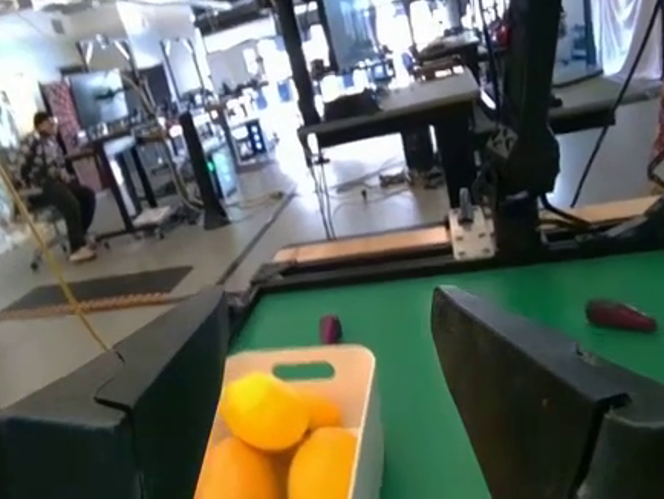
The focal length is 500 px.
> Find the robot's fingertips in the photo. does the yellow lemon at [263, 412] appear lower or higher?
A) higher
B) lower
B) lower
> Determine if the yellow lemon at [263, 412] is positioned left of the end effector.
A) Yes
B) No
A) Yes
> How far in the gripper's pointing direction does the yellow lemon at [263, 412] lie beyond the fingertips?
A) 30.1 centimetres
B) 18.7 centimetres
B) 18.7 centimetres
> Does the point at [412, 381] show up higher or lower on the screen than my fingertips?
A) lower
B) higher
A) lower
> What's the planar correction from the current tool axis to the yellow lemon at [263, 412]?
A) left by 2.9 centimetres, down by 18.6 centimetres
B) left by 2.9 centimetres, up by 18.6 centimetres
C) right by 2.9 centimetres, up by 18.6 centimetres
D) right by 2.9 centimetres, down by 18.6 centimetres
A) left by 2.9 centimetres, down by 18.6 centimetres
